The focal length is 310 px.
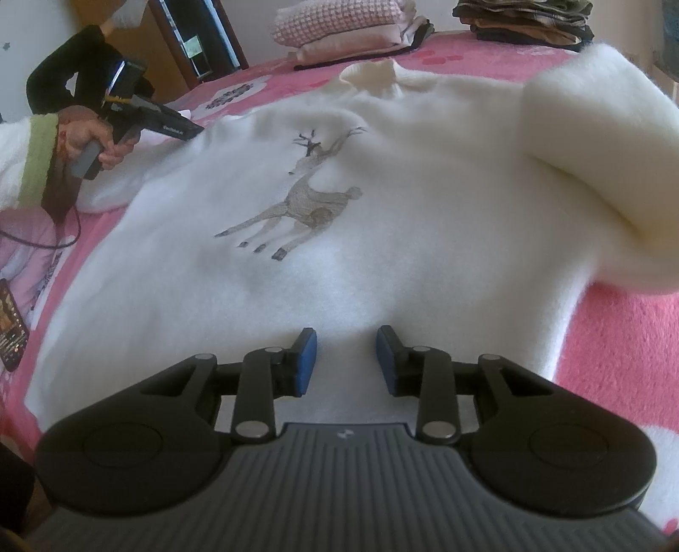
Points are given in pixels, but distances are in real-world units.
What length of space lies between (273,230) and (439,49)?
50.7cm

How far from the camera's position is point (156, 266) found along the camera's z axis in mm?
243

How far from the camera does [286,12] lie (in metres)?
0.54

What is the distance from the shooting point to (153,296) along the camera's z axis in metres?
0.22

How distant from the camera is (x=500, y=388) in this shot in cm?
6.8

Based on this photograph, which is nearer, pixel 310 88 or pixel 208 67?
pixel 310 88

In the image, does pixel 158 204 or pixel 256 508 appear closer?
pixel 256 508

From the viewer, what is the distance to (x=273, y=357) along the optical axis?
0.09 m

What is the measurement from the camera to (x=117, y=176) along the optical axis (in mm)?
438

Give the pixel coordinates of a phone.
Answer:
[10, 327]

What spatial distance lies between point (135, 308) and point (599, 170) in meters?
0.33

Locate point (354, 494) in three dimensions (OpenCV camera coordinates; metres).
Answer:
(0.002, 0.038, 0.042)

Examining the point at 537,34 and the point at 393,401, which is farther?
the point at 537,34

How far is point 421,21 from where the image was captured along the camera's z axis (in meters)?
0.56

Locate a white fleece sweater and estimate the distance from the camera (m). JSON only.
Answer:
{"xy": [403, 263], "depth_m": 0.164}

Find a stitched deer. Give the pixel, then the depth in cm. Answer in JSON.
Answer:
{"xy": [306, 199], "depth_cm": 23.3}

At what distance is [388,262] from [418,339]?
0.155ft

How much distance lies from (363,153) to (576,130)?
16.4 cm

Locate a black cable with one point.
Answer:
(57,247)

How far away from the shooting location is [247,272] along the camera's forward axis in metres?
0.20

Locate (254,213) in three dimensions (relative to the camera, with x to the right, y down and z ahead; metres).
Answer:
(-0.070, -0.039, 0.244)
